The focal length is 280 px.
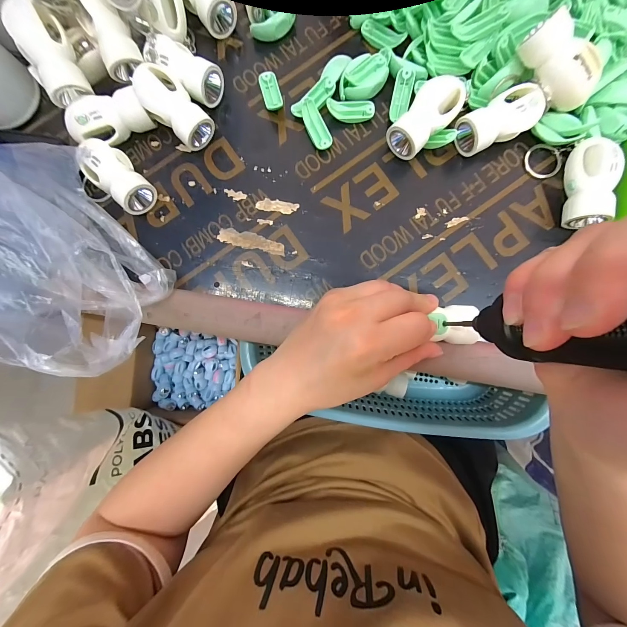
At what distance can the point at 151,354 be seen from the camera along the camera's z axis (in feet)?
2.77

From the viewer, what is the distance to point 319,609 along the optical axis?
0.560ft

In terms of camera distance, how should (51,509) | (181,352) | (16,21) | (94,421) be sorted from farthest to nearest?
(181,352), (94,421), (51,509), (16,21)

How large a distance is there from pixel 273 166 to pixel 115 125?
13.1 cm

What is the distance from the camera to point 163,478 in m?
0.24

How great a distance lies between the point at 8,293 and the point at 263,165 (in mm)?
200

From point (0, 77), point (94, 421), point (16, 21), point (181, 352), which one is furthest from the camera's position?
point (181, 352)

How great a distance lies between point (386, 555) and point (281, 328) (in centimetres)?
19.1

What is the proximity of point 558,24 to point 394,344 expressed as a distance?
25.8cm

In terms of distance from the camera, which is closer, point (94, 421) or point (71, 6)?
point (71, 6)

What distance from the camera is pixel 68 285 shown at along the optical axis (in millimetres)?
165

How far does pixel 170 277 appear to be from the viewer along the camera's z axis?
9.02 inches

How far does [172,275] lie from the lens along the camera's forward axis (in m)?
0.23

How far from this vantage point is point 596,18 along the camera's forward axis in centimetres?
21.7

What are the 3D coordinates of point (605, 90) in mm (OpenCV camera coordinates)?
(229, -175, 218)

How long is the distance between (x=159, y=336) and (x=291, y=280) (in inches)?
30.06

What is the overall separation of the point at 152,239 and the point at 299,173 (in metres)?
0.14

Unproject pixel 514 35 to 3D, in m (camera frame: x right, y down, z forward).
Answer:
(0.155, -0.215, 0.215)

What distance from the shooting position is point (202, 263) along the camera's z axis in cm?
24.3

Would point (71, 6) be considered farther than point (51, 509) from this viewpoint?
No

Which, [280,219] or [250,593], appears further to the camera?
[280,219]

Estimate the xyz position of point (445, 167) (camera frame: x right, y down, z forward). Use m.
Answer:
(0.115, -0.127, 0.242)

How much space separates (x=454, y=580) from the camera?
0.20 meters
